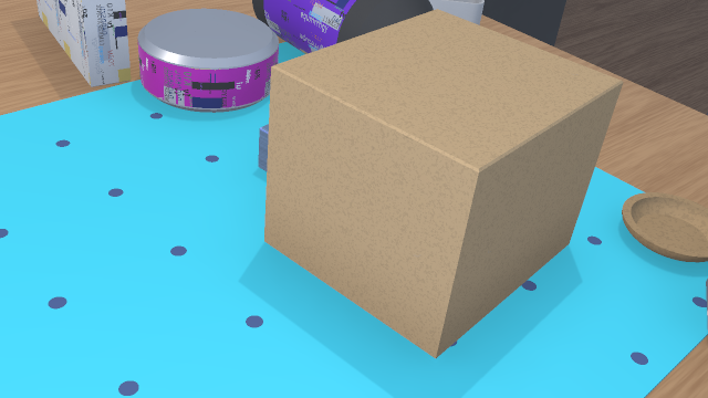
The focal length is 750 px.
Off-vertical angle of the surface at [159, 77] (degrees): 0°
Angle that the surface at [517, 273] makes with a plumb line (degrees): 0°
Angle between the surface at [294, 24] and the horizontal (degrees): 85°
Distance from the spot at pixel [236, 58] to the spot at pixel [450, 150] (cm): 21.2 cm
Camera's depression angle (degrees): 34°
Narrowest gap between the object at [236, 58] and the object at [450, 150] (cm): 10.0 cm
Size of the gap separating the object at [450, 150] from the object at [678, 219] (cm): 3.1 cm
